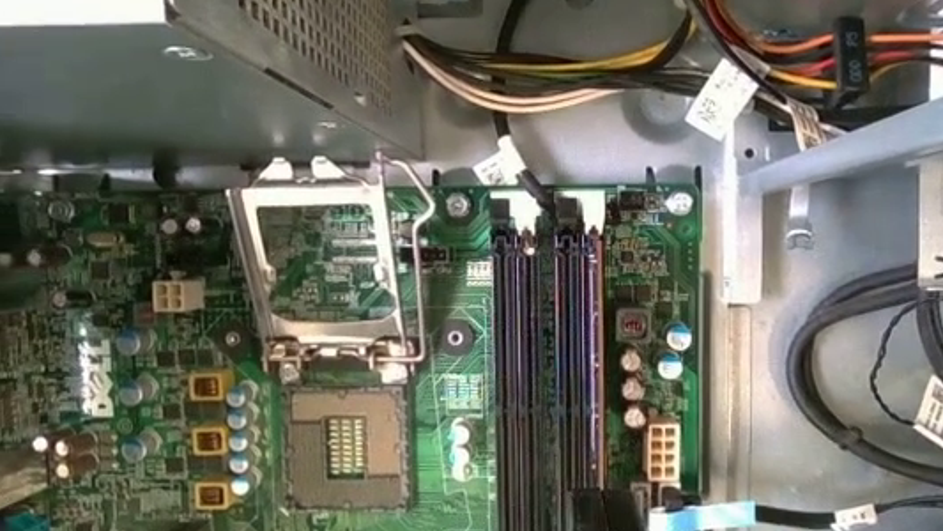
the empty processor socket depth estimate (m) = 0.233
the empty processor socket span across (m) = 0.038
